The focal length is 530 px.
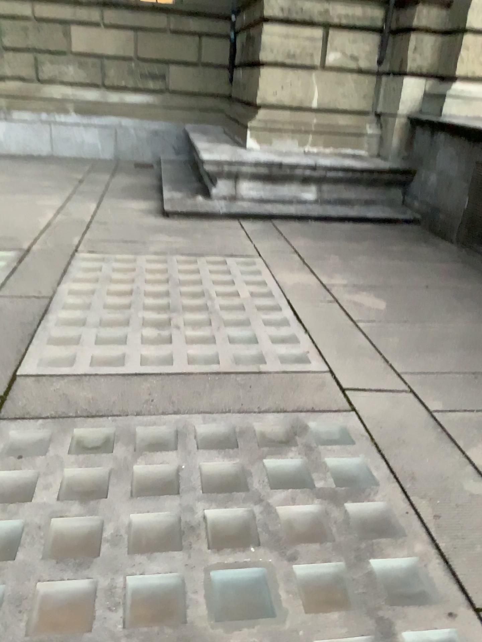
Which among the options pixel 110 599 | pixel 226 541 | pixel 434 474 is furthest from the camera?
pixel 434 474

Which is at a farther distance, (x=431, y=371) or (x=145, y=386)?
(x=431, y=371)

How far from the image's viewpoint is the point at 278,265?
478 cm

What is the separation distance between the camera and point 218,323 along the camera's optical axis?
3584 mm

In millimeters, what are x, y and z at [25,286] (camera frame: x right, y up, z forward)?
(-1610, 211, 3986)

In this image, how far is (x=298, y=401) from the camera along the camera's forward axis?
274 cm

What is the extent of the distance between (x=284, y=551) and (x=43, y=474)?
0.99 meters

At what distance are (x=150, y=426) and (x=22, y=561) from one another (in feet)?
2.72

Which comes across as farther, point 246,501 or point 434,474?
point 434,474

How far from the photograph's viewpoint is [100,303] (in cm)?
376

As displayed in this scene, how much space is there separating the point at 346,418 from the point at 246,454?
0.59m

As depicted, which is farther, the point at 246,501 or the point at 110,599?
the point at 246,501

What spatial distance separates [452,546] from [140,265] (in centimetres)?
332

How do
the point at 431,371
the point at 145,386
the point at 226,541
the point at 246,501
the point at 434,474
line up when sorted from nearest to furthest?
1. the point at 226,541
2. the point at 246,501
3. the point at 434,474
4. the point at 145,386
5. the point at 431,371

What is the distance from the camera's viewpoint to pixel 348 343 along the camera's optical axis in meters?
3.43

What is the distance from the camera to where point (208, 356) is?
3.13 metres

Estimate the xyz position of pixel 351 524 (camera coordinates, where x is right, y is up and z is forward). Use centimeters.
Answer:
(41, -78, 197)

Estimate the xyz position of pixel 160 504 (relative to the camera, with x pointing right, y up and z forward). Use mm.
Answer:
(-299, -717, 2004)

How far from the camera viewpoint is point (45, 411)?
8.18ft

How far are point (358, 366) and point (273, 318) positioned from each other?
0.80 metres

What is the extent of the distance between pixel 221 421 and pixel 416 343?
163 cm

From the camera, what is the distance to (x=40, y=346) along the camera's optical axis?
10.2ft

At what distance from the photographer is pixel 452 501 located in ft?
6.92
